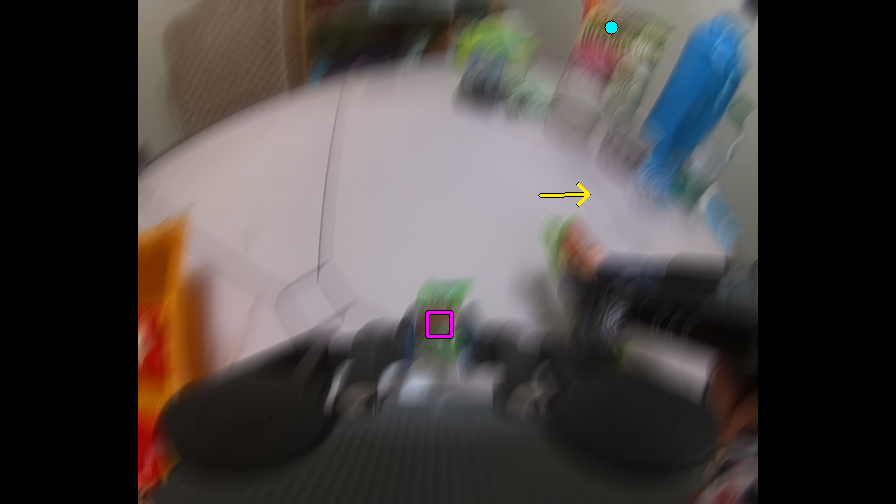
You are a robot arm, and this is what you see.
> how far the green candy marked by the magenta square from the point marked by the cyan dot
657 mm.
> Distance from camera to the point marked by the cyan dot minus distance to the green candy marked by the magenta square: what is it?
237 mm.
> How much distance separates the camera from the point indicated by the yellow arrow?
346 mm.
